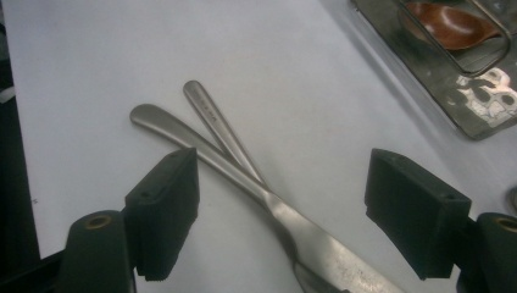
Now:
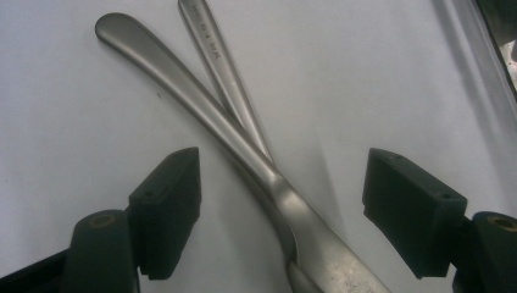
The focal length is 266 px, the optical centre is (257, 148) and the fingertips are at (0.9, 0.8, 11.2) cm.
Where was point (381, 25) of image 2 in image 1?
[328, 77]
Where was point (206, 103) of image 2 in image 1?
[211, 151]
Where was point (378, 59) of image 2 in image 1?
[332, 100]
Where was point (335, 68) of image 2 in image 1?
[302, 113]
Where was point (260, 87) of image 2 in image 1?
[248, 135]
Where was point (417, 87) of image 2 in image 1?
[366, 114]
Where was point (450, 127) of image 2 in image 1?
[399, 138]
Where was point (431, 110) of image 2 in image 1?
[381, 129]
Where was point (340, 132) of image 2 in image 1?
[315, 157]
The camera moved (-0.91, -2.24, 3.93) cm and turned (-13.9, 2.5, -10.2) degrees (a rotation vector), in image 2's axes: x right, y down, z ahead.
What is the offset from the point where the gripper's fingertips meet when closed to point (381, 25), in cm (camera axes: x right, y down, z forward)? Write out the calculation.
In image 1: (328, 77)
Lens distortion: small
Without the rotation = (328, 77) rotated by (13.9, -2.5, 10.2) degrees = (340, 18)
Parallax in x = 340 − 381 = -41 px
Pixels from centre = 340 − 257 = 83 px
Depth = (focal length × move right − pixels from centre × move ahead) / parallax = (266 × (-0.91) − 83 × 3.93) / (-41) = (-242.06 − 326.19) / (-41) = -568.25 / (-41) = 13.9 cm
Right of the camera = (x − centre x) × depth / focal length = (381 − 257) × 13.9 / 266 = 6.5 cm
Down from the camera = (y − centre y) × depth / focal length = (25 − 148) × 13.9 / 266 = -6.4 cm
Offset = (right, down, depth) − fingertips = (6.5, -6.4, 13.9) − (0.9, 0.8, 11.2) = (5.6, -7.2, 2.7) cm
Between the fingers? no
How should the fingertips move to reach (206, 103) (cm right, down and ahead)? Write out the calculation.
In image 1: (211, 151)
Lens distortion: small
Without the rotation = (211, 151) rotated by (13.9, -2.5, 10.2) degrees = (203, 76)
Parallax in y = 76 − 103 = -27 px
Pixels from centre = 76 − 148 = -72 px
Depth = (focal length × move down − pixels from centre × move ahead) / parallax = (266 × (-2.24) − (-72) × 3.93) / (-27) = (-595.84 − (-282.96)) / (-27) = -312.88 / (-27) = 11.6 cm
Right of the camera = (x − centre x) × depth / focal length = (206 − 257) × 11.6 / 266 = -2.2 cm
Down from the camera = (y − centre y) × depth / focal length = (103 − 148) × 11.6 / 266 = -2.0 cm
Offset = (right, down, depth) − fingertips = (-2.2, -2.0, 11.6) − (0.9, 0.8, 11.2) = (-3.1, -2.8, 0.4) cm
Between the fingers? no
